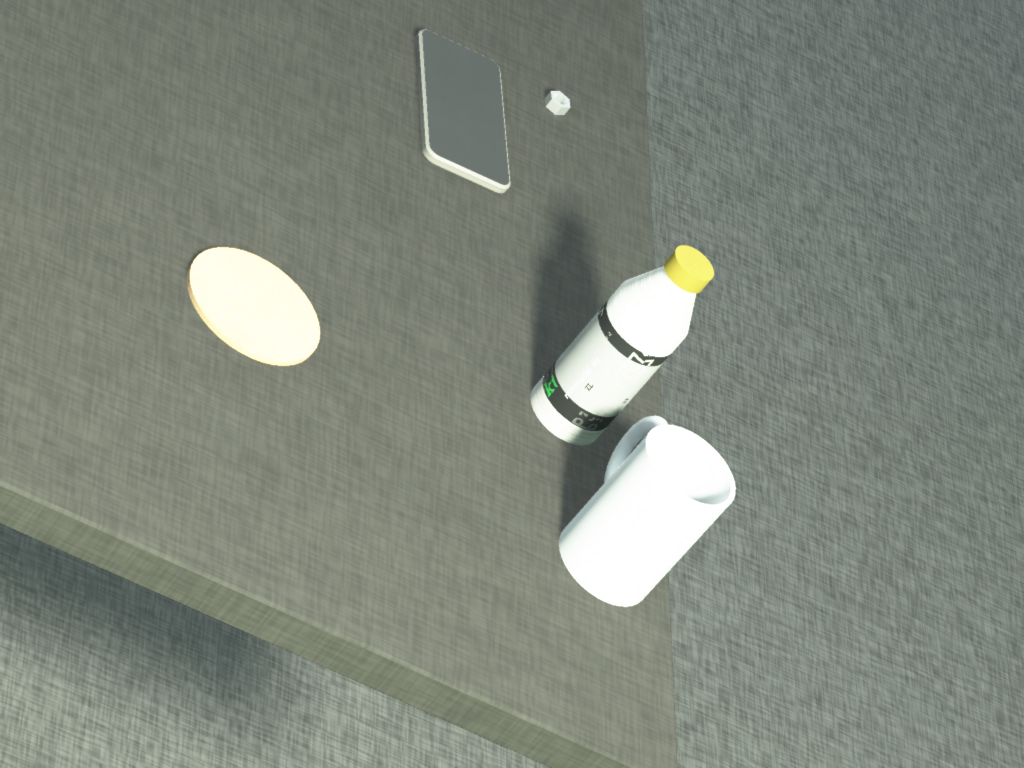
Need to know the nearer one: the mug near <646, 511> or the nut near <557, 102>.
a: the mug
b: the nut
a

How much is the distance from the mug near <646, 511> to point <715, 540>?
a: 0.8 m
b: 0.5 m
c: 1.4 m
c

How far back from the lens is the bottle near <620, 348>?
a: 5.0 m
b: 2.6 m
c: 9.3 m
b

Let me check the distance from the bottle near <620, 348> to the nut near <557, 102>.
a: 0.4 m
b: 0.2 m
a

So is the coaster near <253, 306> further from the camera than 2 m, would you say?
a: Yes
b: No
a

